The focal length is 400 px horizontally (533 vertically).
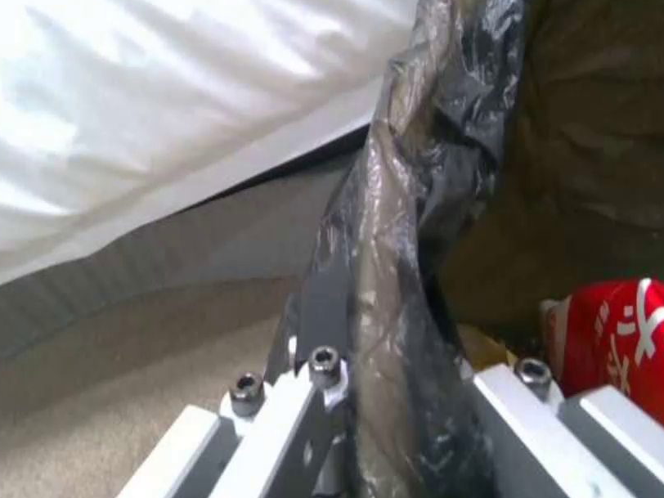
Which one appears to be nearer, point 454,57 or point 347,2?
point 454,57

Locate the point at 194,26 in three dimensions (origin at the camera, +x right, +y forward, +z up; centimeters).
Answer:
(-11.2, 32.4, 13.6)

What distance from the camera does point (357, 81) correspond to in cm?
38.3

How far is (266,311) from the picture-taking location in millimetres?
665

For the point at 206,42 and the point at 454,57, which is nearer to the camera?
the point at 454,57

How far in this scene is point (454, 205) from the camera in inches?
5.43

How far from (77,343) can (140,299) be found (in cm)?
11.7

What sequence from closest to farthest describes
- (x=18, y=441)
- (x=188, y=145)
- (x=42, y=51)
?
(x=42, y=51)
(x=188, y=145)
(x=18, y=441)

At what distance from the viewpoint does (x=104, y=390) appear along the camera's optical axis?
25.06 inches

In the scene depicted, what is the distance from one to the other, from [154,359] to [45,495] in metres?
0.196

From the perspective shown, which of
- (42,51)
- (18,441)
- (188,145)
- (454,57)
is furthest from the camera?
(18,441)

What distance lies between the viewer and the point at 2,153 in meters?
0.344

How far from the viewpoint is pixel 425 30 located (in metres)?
0.139

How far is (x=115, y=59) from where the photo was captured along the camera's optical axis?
1.064ft

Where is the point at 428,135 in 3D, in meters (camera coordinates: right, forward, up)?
(0.032, 0.134, 0.028)

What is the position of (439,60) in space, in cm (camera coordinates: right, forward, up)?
(3.6, 13.4, 4.7)

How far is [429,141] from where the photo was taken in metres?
0.134

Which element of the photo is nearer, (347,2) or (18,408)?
(347,2)

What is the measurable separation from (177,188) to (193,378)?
29.6 centimetres

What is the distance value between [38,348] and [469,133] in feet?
2.660

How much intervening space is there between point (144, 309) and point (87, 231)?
325mm

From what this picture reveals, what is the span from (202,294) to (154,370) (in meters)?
0.121

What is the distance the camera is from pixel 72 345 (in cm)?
69.0
